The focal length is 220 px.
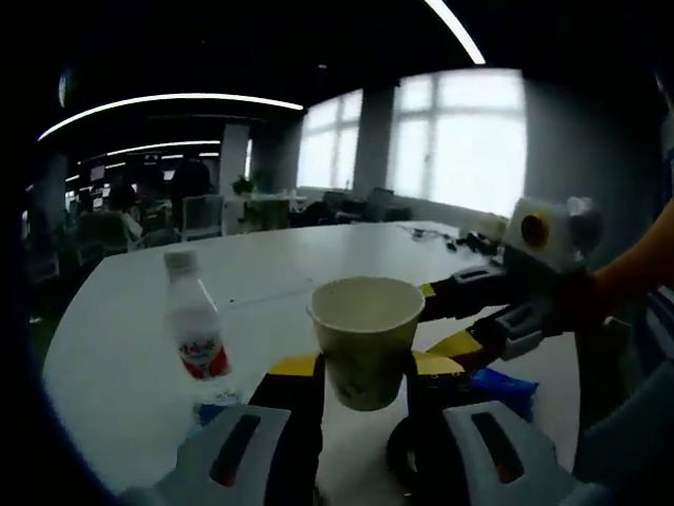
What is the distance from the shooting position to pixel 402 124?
248.2cm

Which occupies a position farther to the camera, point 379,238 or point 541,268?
point 379,238

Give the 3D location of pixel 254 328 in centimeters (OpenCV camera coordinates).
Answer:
(-16.9, 11.0, 32.0)

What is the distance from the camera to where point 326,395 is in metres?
0.220

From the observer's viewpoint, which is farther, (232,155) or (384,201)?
(232,155)

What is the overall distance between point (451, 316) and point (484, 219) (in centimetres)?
162.0

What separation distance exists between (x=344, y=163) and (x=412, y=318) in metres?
3.619

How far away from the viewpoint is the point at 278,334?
31.7cm

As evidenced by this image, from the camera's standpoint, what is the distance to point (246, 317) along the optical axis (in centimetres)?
34.3

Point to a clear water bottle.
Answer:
(197, 332)

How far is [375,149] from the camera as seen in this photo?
2.859 meters

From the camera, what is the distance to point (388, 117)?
8.517 feet

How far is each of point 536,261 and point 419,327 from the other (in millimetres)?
269

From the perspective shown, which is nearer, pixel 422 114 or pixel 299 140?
pixel 422 114

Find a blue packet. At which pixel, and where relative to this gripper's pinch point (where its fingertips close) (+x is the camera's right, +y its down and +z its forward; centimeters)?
(506,388), offset (17.4, 10.0, 6.4)

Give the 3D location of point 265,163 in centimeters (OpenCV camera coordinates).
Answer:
(-245.8, -252.5, 513.0)

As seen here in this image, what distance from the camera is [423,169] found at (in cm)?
243.4

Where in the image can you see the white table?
(126, 358)

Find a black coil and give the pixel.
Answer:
(405, 459)

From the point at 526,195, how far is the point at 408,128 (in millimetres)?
1651

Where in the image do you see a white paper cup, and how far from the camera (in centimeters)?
(364, 335), 10.2 centimeters

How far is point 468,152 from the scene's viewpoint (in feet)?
6.507
